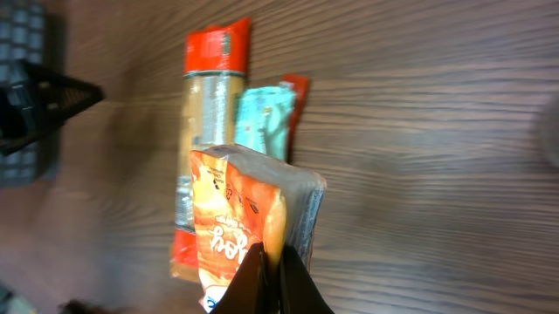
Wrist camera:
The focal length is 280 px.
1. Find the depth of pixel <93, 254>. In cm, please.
Depth: 48.6 cm.
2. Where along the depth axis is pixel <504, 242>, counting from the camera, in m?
It's about 0.204 m away.
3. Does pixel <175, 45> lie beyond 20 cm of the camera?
yes
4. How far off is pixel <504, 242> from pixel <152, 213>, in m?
0.402 m
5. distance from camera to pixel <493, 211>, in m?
It's about 0.208 m away.
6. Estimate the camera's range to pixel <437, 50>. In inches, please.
Close to 9.1 in.
